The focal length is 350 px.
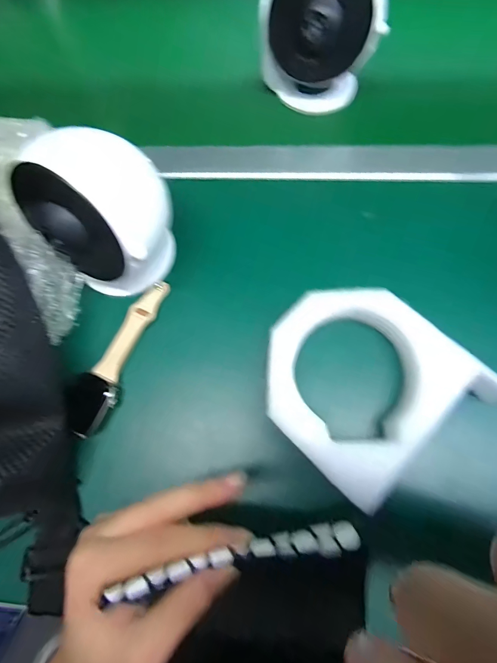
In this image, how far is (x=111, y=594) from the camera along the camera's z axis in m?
0.169

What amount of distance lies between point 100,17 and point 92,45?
56mm

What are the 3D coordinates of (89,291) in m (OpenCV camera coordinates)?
(-0.137, -0.037, 0.298)

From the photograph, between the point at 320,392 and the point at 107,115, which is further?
the point at 107,115

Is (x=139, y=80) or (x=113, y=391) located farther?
(x=139, y=80)

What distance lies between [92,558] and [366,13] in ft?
1.410

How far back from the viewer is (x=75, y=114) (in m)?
0.692

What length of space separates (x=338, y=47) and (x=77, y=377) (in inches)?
14.70

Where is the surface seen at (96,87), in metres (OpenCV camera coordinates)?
(-0.335, -0.541, 0.704)

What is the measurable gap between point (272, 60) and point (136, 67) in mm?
621

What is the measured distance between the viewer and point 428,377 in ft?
0.789

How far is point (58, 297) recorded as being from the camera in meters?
0.264

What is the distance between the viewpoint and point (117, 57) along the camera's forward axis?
0.705 m

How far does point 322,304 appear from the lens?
0.847 ft

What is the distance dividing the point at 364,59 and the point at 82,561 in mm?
424

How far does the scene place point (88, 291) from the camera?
0.974 ft

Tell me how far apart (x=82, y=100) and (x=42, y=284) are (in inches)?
25.81

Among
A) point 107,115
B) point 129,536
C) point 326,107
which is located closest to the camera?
point 129,536

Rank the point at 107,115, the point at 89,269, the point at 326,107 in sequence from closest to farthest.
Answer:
the point at 89,269
the point at 326,107
the point at 107,115

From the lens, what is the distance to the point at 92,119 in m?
0.730

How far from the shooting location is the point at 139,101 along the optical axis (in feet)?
2.621

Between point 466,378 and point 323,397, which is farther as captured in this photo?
point 323,397

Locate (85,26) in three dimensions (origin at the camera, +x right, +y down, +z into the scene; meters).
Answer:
(-0.327, -0.613, 0.623)
